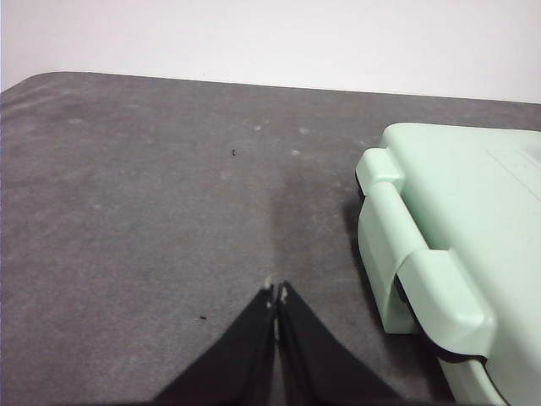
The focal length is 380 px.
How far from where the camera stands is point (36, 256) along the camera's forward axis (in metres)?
0.286

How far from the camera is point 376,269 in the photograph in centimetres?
25.6

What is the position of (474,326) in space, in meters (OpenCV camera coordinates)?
(0.087, 0.054, 0.169)

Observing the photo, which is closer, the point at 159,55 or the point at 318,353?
the point at 318,353

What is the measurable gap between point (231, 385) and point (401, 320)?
199 mm

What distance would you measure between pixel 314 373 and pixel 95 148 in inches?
16.77

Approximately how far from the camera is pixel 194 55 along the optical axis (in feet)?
2.125

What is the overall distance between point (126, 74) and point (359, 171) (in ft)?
1.682

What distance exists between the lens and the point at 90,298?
10.18 inches

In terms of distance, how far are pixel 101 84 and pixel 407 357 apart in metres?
0.597

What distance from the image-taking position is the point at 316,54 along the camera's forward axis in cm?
66.1

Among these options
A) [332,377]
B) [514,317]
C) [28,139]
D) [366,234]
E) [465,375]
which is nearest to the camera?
[332,377]

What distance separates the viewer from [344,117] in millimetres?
583

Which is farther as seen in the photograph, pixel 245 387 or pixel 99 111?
pixel 99 111

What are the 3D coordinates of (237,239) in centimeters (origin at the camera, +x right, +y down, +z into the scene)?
(-3.3, 3.0, 32.1)

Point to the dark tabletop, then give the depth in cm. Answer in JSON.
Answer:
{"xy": [152, 220], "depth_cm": 33.3}

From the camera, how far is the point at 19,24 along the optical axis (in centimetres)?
60.4

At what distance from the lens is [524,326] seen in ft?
0.522
